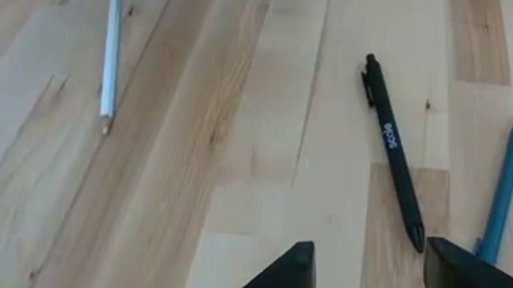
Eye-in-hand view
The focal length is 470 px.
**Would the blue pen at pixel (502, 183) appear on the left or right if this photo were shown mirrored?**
Left.

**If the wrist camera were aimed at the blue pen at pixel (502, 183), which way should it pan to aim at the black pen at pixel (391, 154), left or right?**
Left.

